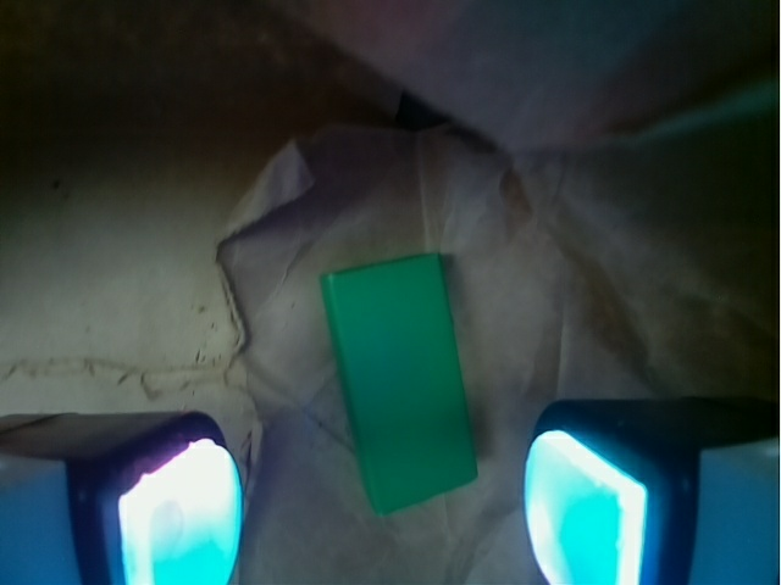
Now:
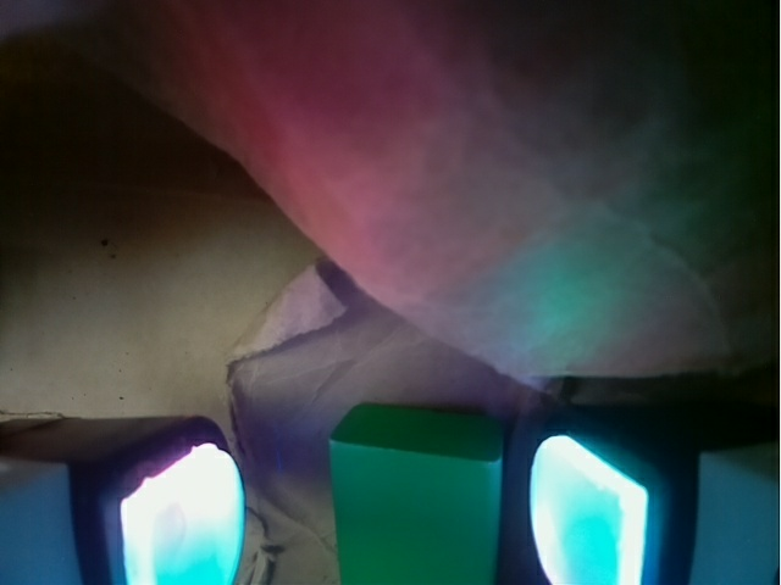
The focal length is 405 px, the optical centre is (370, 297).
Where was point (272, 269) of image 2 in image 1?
[223, 187]
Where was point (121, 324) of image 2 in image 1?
[85, 257]
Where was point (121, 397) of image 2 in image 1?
[96, 326]
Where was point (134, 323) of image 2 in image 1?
[98, 253]
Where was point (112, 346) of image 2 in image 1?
[79, 279]
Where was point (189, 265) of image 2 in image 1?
[144, 192]
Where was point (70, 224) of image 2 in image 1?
[16, 173]
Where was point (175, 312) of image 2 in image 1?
[138, 237]
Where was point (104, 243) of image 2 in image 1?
[54, 184]
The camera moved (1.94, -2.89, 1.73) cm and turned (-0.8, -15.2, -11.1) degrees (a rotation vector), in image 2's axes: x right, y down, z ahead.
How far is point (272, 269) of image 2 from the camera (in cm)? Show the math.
Same point in image 1: (223, 187)
Lens distortion: small
Corrected for the turn = (223, 187) rotated by (0.8, 15.2, 11.1) degrees = (358, 172)
Shift in y = 172 - 269 = -97 px
Pixels from centre = 172 - 297 = -125 px
Depth = (focal length · move down - pixels from centre · move ahead) / shift = (405 · (-2.89) - (-125) · 1.73) / (-97) = (-1170.45 - (-216.25)) / (-97) = -954.2 / (-97) = 9.8 cm
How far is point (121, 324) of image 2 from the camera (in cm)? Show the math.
Same point in image 1: (85, 257)
Lens distortion: too large to triangulate
Estimated depth ≈ 9.4 cm
